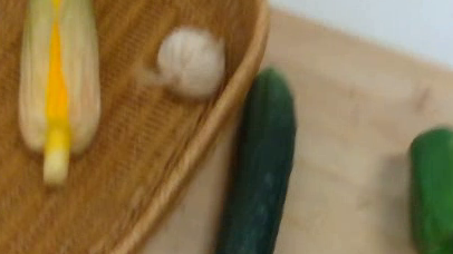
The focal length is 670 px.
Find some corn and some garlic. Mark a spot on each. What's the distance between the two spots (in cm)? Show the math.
Corn: at (60, 89), depth ≈ 45.3 cm
Garlic: at (192, 56), depth ≈ 46.7 cm
Offset across the image ≈ 9.0 cm
Depth offset = 46.7 - 45.3 = 1.4 cm
Straight-line distance = √(offset across the image² + depth offset²) = √(9.0² + 1.4²) = 9.1 cm
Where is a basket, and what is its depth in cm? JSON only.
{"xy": [26, 248], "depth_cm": 45.9}
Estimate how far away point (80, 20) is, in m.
0.487
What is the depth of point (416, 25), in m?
0.540
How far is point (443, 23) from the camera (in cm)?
53.9
